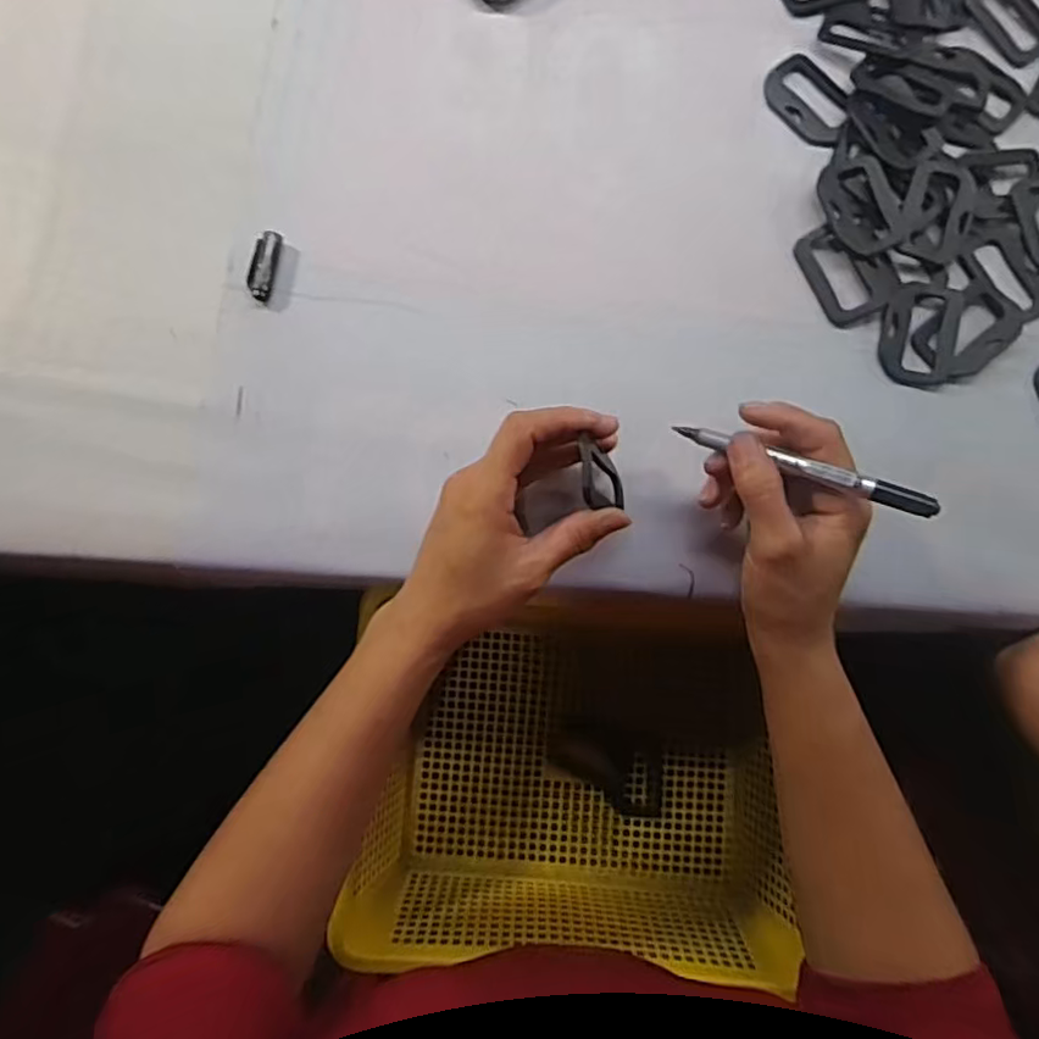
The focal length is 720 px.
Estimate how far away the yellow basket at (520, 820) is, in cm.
50.9
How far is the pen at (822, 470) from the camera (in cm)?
34.2
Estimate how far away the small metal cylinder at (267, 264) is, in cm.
42.0
